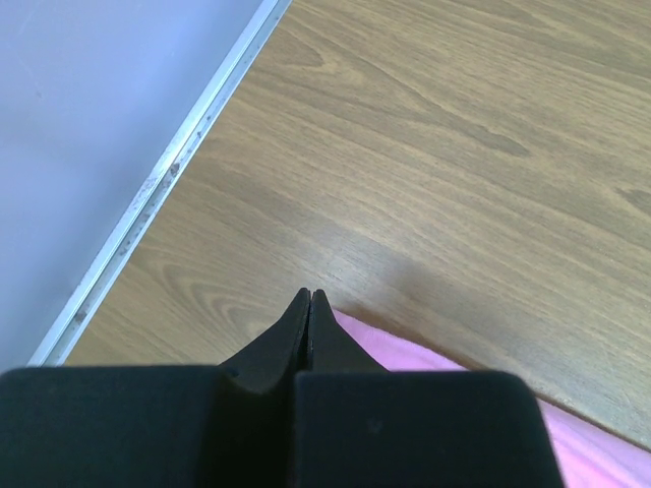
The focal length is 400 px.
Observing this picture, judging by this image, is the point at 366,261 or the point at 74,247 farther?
the point at 74,247

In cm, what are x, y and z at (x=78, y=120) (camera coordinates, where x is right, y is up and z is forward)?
(-14.7, 7.6, 23.2)

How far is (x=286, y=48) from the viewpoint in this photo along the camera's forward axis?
25.5 cm

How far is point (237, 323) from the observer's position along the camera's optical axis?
0.236 m

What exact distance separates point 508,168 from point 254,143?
0.496 ft

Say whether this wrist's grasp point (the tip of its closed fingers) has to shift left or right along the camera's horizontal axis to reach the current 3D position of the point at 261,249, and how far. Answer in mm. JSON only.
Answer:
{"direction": "left", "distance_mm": 33}

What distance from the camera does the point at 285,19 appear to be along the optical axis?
0.844ft

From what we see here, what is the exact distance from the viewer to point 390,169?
0.234 metres

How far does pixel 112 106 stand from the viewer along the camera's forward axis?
0.245 meters

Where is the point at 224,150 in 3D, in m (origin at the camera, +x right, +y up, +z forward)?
(-0.066, 0.062, 0.252)

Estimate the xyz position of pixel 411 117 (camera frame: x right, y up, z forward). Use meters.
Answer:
(0.050, 0.078, 0.236)

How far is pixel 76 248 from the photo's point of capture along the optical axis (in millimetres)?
274

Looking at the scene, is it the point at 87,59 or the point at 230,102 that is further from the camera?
the point at 230,102

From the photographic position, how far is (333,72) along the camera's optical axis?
0.812ft

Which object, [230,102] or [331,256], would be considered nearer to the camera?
[331,256]

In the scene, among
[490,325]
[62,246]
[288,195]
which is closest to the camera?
[490,325]

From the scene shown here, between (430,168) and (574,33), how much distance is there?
115 mm

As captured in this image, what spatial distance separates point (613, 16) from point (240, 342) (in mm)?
286

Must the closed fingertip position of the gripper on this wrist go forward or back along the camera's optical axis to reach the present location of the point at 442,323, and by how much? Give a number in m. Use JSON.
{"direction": "forward", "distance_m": 0.069}

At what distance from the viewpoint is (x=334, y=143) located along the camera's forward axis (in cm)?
24.1

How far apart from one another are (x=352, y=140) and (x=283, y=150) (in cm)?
4.3

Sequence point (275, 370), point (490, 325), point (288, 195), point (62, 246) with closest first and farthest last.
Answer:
1. point (275, 370)
2. point (490, 325)
3. point (288, 195)
4. point (62, 246)

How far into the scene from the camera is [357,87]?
24.4 centimetres

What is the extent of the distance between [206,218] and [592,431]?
0.242 meters

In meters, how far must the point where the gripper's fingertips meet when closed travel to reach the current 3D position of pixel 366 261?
0.086

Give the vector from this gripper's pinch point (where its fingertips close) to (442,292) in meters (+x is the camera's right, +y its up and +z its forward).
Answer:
(0.070, -0.005, 0.071)

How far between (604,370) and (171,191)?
267mm
